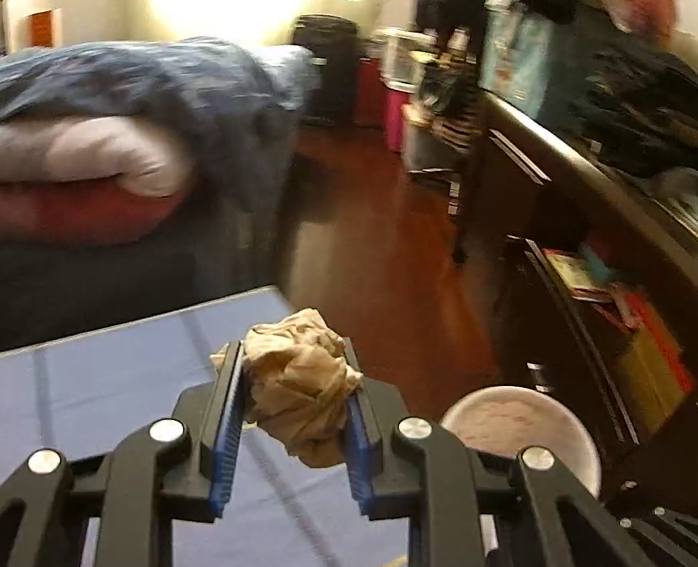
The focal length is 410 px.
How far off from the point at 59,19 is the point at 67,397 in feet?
9.858

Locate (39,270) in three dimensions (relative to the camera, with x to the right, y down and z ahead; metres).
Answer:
(-0.435, -0.009, 0.461)

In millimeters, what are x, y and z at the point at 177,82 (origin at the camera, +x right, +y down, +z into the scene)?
(-187, -223, 388)

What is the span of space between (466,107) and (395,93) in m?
0.786

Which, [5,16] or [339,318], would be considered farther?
[5,16]

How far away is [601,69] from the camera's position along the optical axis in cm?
61.4

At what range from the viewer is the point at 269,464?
0.961 feet

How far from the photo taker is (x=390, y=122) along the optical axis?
2370 millimetres

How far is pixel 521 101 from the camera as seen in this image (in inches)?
37.72

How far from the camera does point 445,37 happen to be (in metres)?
1.418

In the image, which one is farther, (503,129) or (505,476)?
(503,129)

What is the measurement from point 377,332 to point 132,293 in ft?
2.623

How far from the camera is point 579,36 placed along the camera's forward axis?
72.5 cm

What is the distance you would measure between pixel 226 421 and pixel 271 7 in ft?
9.877

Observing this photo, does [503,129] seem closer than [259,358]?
No

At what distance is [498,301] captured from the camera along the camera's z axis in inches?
44.42

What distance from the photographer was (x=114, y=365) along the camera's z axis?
334 millimetres
